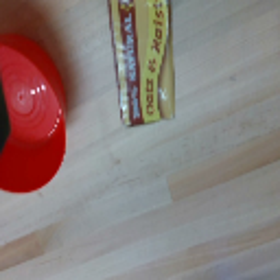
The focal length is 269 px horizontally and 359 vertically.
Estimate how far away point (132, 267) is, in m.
0.42
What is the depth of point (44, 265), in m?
0.42
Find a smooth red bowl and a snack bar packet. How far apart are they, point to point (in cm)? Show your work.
Smooth red bowl: pixel (27, 117), depth ≈ 31.0 cm
Snack bar packet: pixel (145, 62), depth ≈ 16.8 cm
Gap in the image plane ≈ 13.3 cm
Depth gap = 31.0 - 16.8 = 14.2 cm
Straight-line distance = √(gap in the image plane² + depth gap²) = √(13.3² + 14.2²) = 19.5 cm
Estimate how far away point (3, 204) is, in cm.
36.7
